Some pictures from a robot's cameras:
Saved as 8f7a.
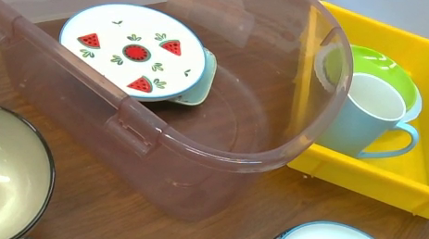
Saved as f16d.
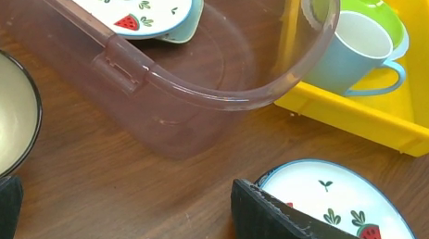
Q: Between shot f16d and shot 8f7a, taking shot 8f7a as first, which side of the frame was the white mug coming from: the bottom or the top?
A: The bottom.
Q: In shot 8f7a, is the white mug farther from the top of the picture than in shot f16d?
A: Yes.
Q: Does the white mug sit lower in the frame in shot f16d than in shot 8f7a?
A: No.
